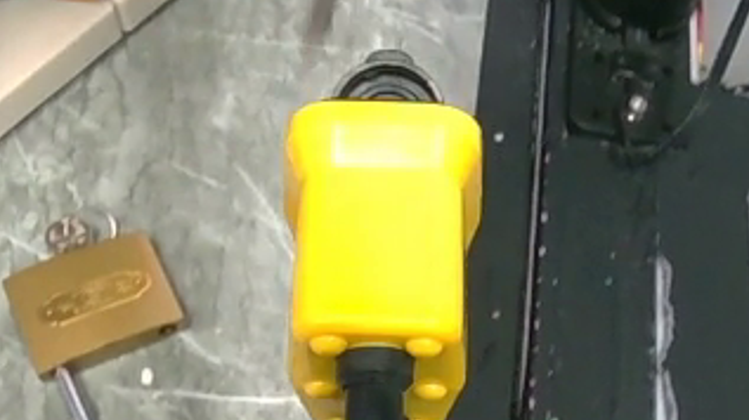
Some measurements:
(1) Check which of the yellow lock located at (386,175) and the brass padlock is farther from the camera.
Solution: The more distant is the brass padlock.
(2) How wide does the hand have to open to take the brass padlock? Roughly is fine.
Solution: Best guess: 3 in.
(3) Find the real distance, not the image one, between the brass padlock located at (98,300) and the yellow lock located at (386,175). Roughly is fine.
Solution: That's roughly 12 in.
